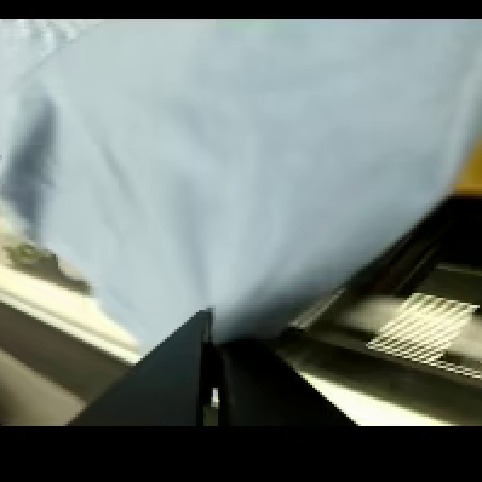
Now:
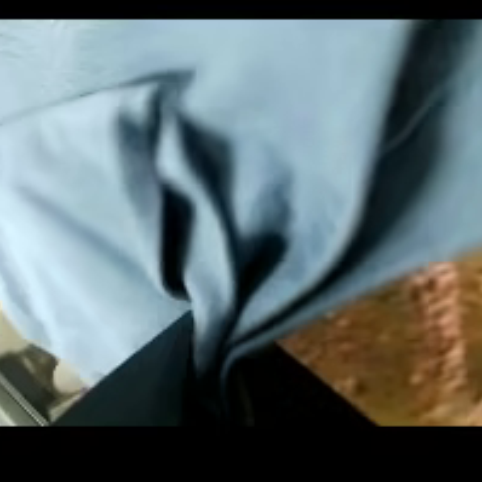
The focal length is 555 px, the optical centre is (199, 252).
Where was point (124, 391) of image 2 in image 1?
on the gripper
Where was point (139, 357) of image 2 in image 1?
on the gripper
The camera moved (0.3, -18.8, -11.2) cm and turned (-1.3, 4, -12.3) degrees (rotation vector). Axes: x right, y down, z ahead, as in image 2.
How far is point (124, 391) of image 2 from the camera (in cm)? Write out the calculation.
Same point in image 1: it moves with the camera, so can't triangulate
Depth ~ 11.4 cm
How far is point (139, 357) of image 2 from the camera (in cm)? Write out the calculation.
Same point in image 1: it moves with the camera, so can't triangulate
Depth ~ 12.9 cm
